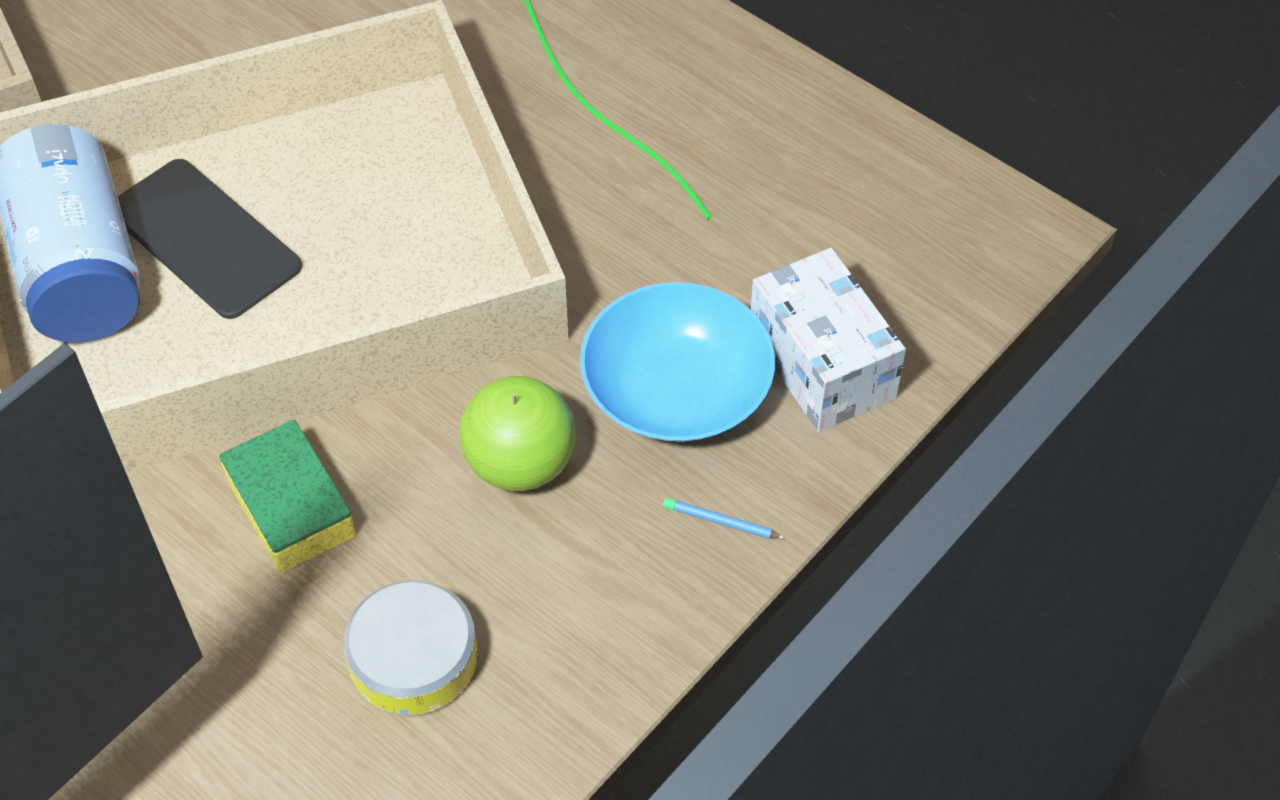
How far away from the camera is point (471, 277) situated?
4.681 feet

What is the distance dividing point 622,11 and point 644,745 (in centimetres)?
66.6

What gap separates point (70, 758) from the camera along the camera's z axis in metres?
1.093

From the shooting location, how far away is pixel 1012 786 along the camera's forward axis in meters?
1.268

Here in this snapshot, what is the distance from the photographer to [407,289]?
55.92 inches

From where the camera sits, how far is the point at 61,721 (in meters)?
1.063

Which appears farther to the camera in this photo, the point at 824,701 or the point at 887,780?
the point at 887,780

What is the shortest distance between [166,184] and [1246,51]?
5.343 feet

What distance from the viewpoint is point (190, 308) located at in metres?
1.410

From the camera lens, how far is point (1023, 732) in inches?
45.37

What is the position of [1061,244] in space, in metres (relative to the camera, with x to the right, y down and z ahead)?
(0.325, -0.120, 1.449)

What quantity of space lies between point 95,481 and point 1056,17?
1.911 meters

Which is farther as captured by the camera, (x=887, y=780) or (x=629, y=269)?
(x=629, y=269)

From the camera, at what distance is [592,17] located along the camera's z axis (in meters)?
1.590

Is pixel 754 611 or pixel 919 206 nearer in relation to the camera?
pixel 754 611

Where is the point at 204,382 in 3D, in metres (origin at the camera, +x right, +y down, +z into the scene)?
(-0.297, -0.012, 1.283)

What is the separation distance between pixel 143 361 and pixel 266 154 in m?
0.214
